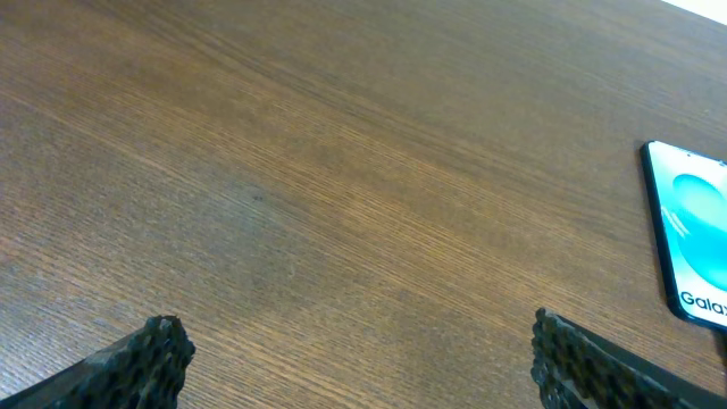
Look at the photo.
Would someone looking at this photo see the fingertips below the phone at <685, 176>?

Yes.

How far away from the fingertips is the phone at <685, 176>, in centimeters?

About 33.0 cm from the phone at <685, 176>.

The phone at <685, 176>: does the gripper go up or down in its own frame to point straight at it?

Move down.

